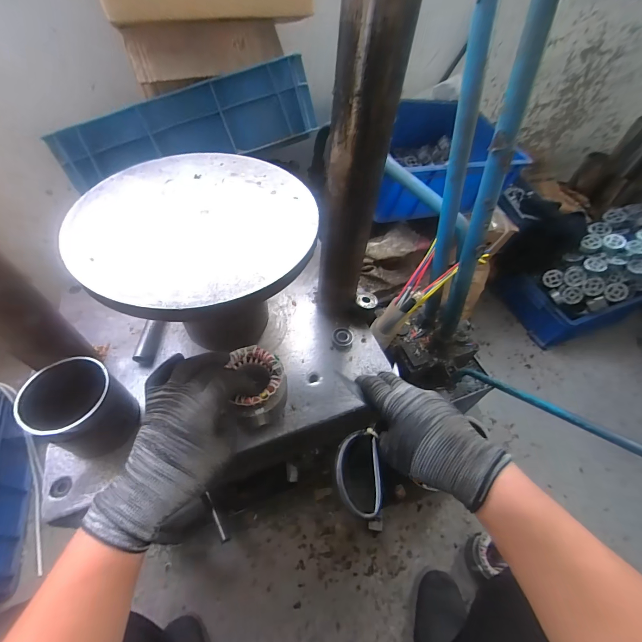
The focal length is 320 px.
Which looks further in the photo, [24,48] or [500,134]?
[24,48]

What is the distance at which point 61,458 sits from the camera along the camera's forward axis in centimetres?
38.1

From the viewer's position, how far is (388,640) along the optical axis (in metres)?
0.609

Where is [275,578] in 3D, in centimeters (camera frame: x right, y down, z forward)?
(-9.2, 51.6, 64.8)

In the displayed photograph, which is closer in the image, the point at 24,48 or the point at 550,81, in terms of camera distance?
the point at 24,48

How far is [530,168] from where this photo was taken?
1.095 m

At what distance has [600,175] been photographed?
41.60 inches

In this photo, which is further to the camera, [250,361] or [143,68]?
[143,68]

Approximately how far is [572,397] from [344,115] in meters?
1.009

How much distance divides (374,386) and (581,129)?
138.9cm

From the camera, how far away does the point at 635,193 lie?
1009 mm

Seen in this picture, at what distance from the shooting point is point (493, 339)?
1028 millimetres

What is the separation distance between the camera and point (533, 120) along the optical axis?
3.549 feet

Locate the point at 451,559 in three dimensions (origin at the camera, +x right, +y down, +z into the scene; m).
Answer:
(0.278, 0.509, 0.693)

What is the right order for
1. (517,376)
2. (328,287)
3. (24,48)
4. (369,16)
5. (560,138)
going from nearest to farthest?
(369,16), (328,287), (24,48), (517,376), (560,138)

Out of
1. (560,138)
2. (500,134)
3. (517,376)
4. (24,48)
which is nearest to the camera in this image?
(500,134)

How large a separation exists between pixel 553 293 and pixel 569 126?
67.3 cm

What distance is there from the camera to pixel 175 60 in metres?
0.505

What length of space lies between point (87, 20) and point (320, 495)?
3.404 ft

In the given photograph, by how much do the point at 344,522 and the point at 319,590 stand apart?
0.423 feet

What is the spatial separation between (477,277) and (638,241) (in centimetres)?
36.0

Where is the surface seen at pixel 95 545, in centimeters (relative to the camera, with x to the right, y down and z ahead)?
(-17.5, 17.4, 25.2)

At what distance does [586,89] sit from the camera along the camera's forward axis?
103.2 centimetres
